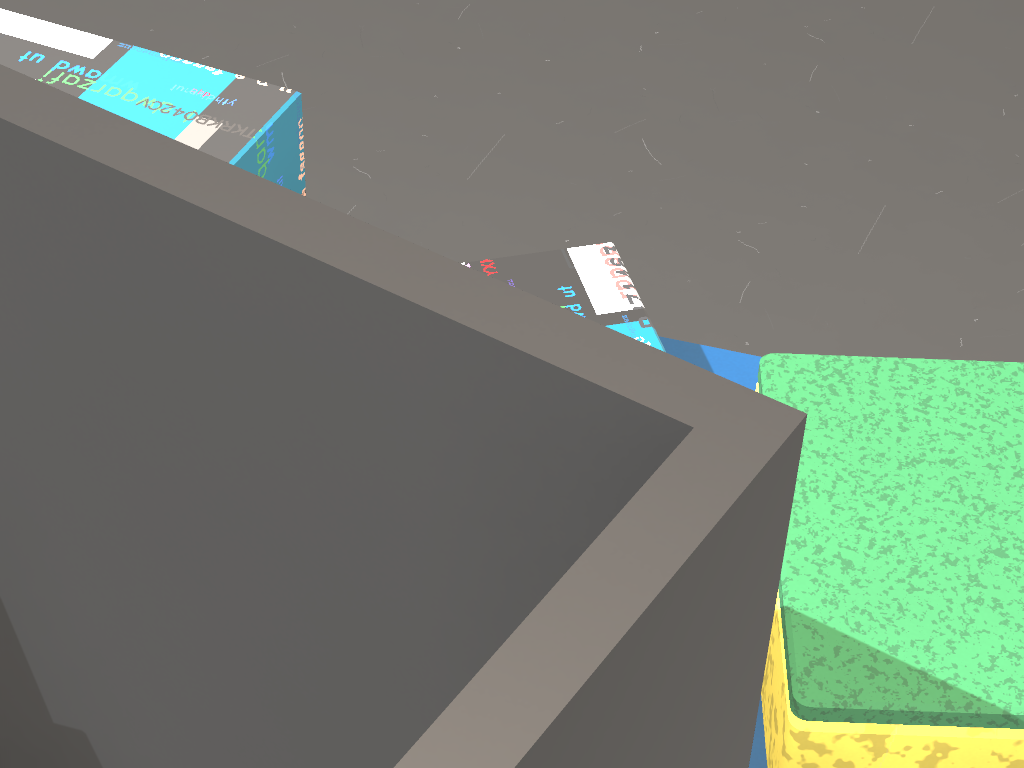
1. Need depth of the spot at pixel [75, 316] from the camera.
30.2 cm
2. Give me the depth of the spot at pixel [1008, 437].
43.9 cm
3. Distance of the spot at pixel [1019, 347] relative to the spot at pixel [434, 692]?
145.1 cm
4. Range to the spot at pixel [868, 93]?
196.2 cm
